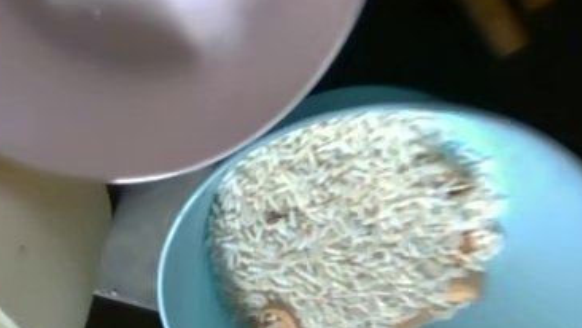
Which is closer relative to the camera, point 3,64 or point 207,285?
point 3,64

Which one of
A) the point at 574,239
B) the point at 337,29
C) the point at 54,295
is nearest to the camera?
the point at 337,29

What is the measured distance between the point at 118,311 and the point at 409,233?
11.9 cm

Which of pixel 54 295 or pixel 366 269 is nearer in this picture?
pixel 54 295

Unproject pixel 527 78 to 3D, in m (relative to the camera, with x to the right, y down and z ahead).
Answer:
(0.067, -0.024, 0.164)

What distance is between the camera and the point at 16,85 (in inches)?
5.25

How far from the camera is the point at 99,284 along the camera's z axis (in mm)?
195

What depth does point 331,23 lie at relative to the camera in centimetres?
11.0

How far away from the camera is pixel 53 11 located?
0.148 metres

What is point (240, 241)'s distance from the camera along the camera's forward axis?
0.167 metres

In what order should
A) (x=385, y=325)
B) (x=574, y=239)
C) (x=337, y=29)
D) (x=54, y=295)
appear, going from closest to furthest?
(x=337, y=29)
(x=54, y=295)
(x=574, y=239)
(x=385, y=325)

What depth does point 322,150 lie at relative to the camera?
15.8 cm

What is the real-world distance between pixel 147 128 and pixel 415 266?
0.096 m

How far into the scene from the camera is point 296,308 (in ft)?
0.561

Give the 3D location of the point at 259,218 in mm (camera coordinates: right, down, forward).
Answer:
(-10, 17, 165)

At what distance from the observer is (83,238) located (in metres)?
0.156

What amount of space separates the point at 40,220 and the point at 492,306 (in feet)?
0.470

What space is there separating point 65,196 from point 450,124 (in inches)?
4.63

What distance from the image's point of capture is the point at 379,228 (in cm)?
16.6

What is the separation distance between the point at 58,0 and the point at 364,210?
0.367ft

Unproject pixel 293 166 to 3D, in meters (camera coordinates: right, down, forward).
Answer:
(0.000, 0.001, 0.159)

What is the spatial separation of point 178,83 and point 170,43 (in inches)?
0.52

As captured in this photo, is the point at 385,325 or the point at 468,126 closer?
the point at 468,126
